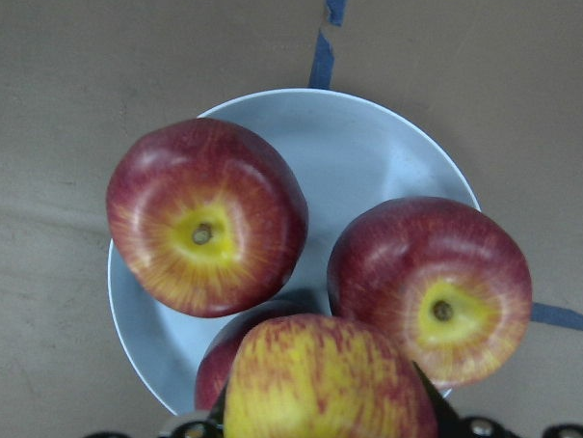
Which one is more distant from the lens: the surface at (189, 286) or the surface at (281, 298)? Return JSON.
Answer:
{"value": "surface at (281, 298)"}
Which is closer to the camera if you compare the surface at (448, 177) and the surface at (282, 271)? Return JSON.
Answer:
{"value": "surface at (282, 271)"}
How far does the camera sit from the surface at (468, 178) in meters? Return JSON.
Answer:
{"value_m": 0.224}
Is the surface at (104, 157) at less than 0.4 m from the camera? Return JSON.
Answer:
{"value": true}
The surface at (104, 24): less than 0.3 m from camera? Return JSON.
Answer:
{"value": true}
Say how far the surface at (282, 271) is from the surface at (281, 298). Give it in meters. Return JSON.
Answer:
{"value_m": 0.061}
